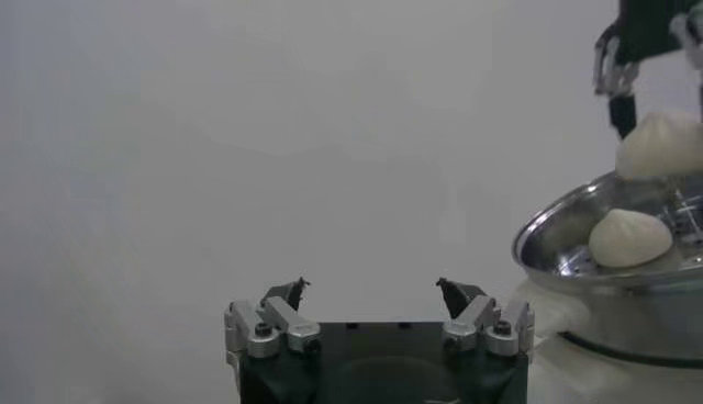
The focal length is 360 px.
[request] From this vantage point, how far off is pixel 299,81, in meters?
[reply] about 0.586 meters
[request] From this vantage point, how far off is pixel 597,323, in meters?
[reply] about 0.286 meters
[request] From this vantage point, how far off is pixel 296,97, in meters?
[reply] about 0.587 meters
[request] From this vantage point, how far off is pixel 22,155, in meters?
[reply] about 0.574 meters
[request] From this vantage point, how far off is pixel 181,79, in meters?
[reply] about 0.577 meters
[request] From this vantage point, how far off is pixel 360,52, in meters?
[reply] about 0.587 meters
